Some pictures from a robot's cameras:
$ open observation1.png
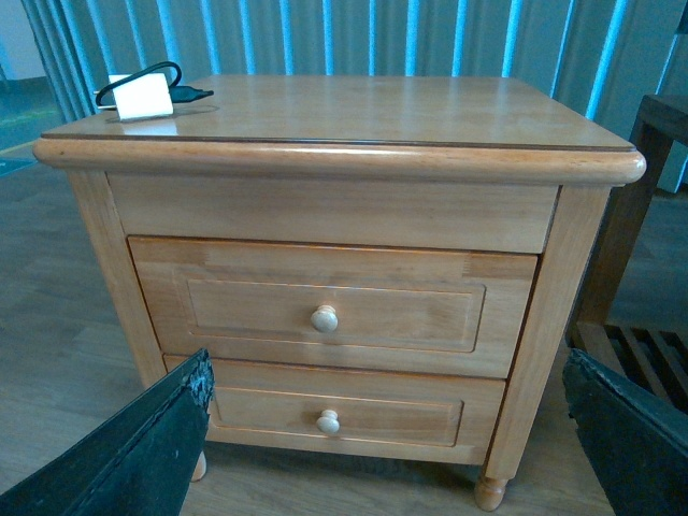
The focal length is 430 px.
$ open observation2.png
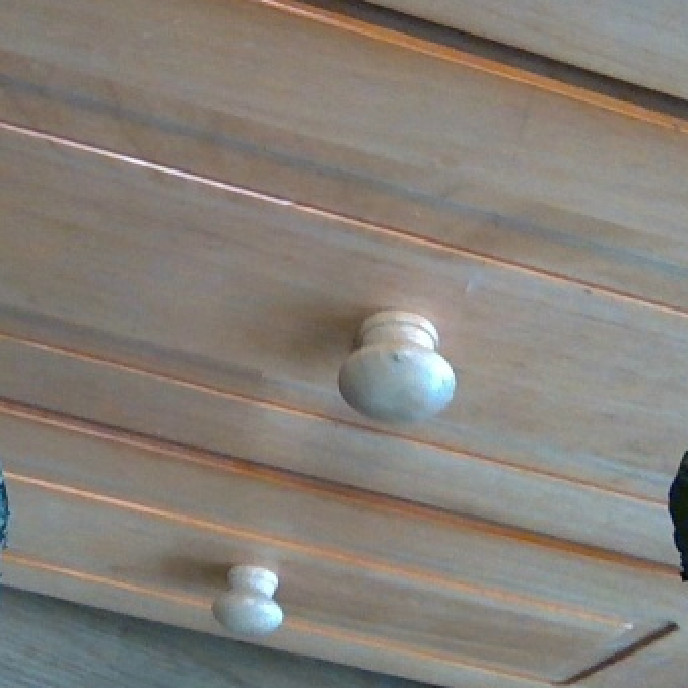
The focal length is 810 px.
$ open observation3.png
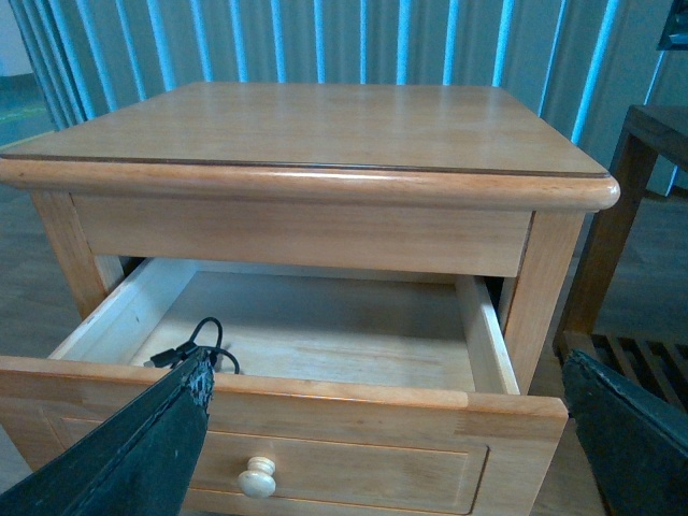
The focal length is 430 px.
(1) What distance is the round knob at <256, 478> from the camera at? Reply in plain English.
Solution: 27cm from the camera.
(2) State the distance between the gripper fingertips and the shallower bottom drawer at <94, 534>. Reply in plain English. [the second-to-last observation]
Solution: About 21cm from the shallower bottom drawer at <94, 534>.
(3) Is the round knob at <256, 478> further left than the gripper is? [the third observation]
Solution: yes
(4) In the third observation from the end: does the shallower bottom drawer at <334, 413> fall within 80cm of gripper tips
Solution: yes
